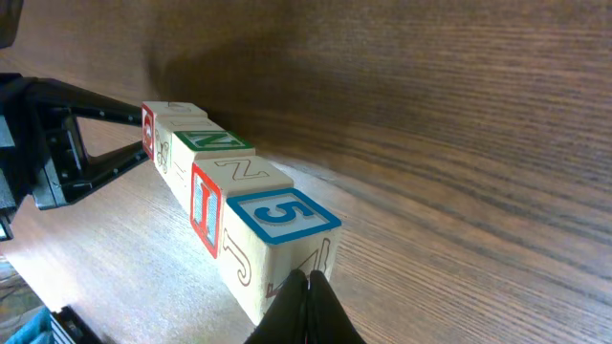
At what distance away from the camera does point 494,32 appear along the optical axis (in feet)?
0.353

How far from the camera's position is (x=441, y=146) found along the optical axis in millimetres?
125

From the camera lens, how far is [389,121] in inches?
5.30

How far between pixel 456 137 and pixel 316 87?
2.66 inches

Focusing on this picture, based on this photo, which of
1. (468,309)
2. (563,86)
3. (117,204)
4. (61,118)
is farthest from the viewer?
(117,204)

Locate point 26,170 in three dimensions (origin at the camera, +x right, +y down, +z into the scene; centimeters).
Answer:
(-14.5, 0.0, 16.1)

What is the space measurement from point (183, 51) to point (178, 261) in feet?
0.535

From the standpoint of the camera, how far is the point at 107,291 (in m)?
0.354

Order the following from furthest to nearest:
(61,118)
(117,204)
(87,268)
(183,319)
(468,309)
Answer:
(87,268)
(117,204)
(183,319)
(61,118)
(468,309)

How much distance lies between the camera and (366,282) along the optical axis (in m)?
0.157

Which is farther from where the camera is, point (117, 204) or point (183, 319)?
point (117, 204)

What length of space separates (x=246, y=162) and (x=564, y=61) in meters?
0.117

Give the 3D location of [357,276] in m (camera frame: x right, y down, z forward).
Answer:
(0.028, 0.055, 0.160)

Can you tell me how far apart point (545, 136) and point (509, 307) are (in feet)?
0.225

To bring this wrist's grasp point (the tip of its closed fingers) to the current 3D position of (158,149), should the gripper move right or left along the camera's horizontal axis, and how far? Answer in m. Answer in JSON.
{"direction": "left", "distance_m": 0.077}

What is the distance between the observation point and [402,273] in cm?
14.5

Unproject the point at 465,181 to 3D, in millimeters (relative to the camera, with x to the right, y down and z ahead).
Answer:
(64, 4, 123)

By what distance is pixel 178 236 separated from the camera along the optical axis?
0.808 feet

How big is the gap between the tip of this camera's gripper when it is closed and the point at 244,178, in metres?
0.045

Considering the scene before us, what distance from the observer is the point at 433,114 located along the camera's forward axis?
0.124 meters

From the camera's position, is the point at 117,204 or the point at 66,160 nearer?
the point at 66,160

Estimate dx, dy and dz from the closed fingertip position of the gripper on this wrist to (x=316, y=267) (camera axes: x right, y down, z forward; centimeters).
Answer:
(0.4, -0.4, 0.5)

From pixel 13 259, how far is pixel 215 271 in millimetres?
602

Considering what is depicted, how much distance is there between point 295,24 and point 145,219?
0.212m

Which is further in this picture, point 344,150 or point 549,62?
point 344,150

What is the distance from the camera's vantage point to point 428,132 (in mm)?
126

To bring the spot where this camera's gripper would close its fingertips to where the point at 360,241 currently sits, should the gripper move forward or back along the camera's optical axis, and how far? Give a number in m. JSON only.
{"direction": "forward", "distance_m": 0.060}
